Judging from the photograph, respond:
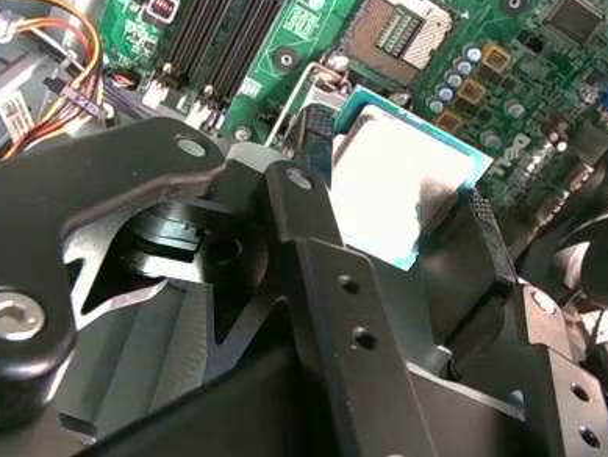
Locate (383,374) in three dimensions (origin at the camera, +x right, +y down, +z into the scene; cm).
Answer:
(1.0, 1.8, 7.6)

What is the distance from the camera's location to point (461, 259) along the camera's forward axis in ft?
0.446

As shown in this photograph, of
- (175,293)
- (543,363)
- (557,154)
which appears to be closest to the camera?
(543,363)

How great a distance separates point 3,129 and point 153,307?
4.76 inches

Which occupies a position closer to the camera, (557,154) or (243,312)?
(243,312)

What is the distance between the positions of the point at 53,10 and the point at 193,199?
0.210 meters

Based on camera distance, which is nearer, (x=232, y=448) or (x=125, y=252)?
(x=232, y=448)

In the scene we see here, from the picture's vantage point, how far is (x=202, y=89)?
11.54 inches

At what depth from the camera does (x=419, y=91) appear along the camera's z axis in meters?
0.292

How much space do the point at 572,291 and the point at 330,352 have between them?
8.32 inches

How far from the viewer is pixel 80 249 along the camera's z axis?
0.287ft

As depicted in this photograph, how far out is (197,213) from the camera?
0.107m

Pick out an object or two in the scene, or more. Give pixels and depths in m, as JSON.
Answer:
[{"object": "cpu", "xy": [388, 177], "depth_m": 0.144}]

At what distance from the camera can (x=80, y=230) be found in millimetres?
85

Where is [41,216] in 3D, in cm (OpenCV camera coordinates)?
(-3.3, -0.1, 8.2)

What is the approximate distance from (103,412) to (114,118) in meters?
0.140

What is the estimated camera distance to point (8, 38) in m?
0.256

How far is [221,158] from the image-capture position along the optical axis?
111 millimetres
